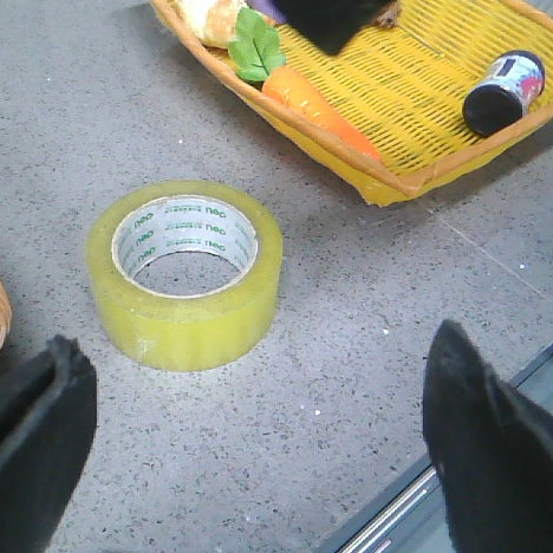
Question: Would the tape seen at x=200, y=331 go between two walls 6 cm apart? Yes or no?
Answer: No.

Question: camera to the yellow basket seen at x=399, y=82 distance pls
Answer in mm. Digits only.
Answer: 538

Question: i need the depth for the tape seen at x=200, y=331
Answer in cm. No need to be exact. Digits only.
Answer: 30

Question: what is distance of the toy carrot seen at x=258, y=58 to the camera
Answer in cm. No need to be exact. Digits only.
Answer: 48

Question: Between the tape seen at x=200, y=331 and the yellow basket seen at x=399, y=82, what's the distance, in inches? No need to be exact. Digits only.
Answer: 14

